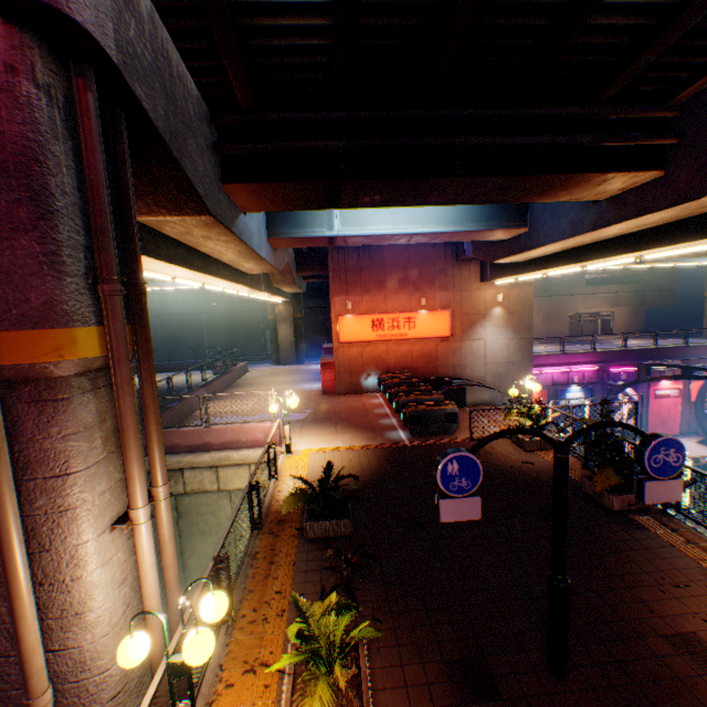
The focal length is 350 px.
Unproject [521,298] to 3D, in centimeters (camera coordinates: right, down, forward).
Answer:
(1019, -331, 2138)

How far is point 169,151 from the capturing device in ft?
16.1

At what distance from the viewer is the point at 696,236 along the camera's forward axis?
28.3ft

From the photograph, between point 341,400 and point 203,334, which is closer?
point 341,400

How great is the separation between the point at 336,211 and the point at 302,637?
12024 millimetres

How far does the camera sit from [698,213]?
8422 millimetres

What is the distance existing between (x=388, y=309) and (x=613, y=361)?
18.9m

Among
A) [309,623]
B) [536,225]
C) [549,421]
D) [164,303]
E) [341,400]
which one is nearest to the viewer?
[309,623]

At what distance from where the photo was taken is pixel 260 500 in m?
8.16

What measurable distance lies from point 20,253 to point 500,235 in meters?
14.8

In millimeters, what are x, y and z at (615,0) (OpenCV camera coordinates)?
(3946, -5308, 5316)

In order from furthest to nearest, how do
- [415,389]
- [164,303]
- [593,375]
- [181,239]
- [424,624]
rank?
1. [164,303]
2. [593,375]
3. [415,389]
4. [181,239]
5. [424,624]

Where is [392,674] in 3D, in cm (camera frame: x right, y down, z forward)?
(53, 438, 482)

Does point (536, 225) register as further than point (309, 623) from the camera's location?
Yes

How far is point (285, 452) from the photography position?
41.4ft

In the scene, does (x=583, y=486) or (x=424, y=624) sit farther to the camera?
(x=583, y=486)

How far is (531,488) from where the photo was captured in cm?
941

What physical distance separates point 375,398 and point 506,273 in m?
9.47

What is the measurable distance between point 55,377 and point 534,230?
14108 millimetres

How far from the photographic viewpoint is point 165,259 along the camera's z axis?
25.2 ft

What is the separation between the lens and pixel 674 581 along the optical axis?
241 inches

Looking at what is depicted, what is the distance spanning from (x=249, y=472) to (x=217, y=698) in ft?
28.5

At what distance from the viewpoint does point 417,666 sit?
4910 millimetres
